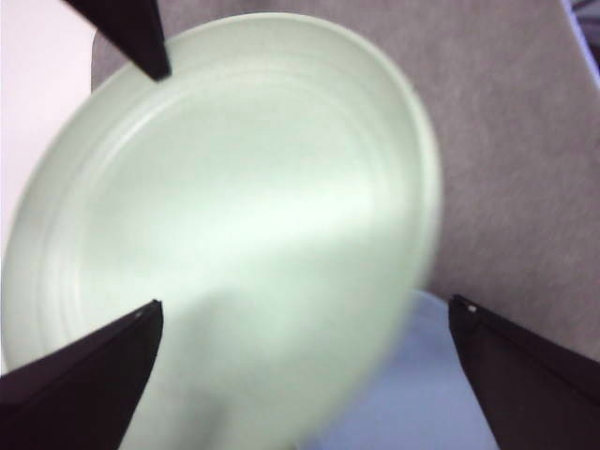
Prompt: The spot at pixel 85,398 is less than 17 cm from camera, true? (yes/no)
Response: yes

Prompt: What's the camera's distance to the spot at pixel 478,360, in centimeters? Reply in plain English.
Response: The spot at pixel 478,360 lies at roughly 11.5 cm from the camera.

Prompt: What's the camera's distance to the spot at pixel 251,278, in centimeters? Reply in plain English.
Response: The range from the camera to the spot at pixel 251,278 is 17.2 cm.

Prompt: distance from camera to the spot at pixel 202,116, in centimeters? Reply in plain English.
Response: The depth of the spot at pixel 202,116 is 19.4 cm.

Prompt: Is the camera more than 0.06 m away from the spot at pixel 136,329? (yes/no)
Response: yes

